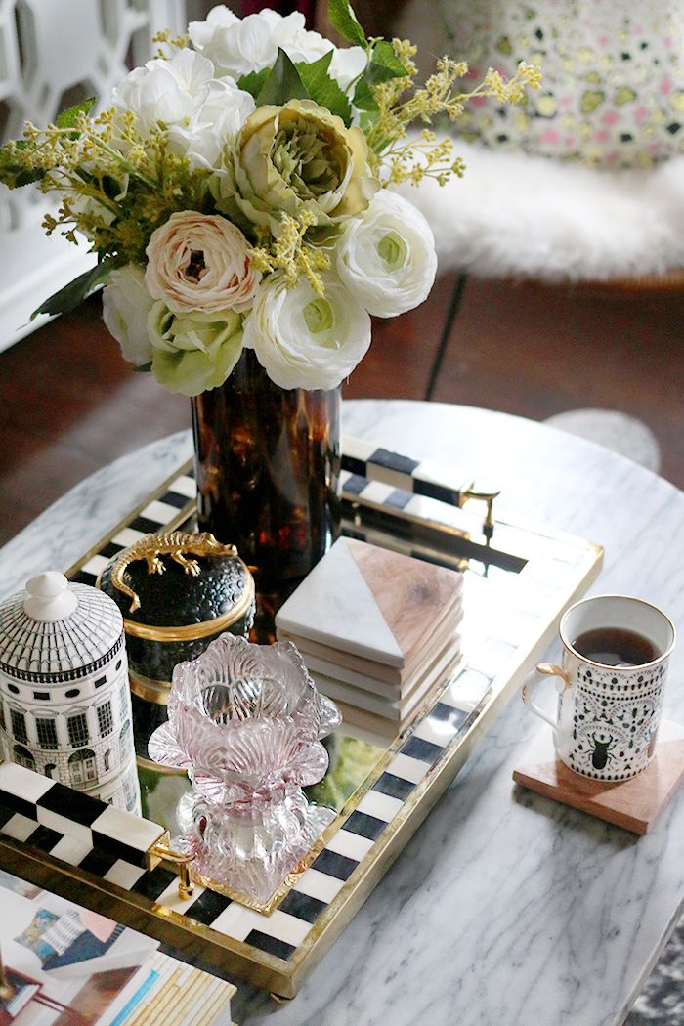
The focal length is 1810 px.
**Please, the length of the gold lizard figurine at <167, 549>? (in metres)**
0.091 metres

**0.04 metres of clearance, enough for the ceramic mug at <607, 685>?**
no

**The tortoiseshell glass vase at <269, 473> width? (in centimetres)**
10.9 centimetres

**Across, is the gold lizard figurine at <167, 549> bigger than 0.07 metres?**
no

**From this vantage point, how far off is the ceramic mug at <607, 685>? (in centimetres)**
122.1 centimetres

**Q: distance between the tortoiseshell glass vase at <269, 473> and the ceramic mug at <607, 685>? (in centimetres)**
30.9 centimetres

